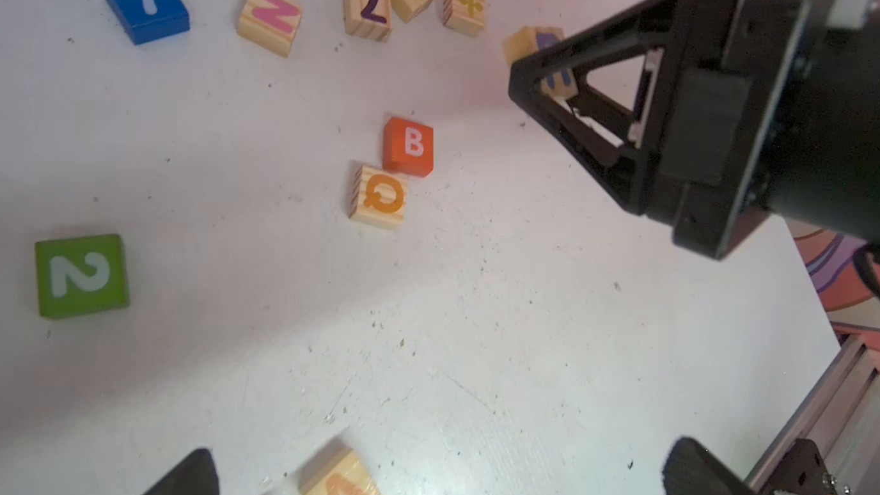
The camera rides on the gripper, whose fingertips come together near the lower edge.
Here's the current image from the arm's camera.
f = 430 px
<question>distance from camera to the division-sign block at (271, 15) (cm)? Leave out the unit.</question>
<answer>25.3</answer>
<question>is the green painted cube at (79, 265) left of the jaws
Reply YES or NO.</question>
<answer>YES</answer>
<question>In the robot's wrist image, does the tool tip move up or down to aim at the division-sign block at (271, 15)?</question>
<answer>up</answer>
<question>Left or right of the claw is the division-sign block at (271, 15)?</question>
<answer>left</answer>
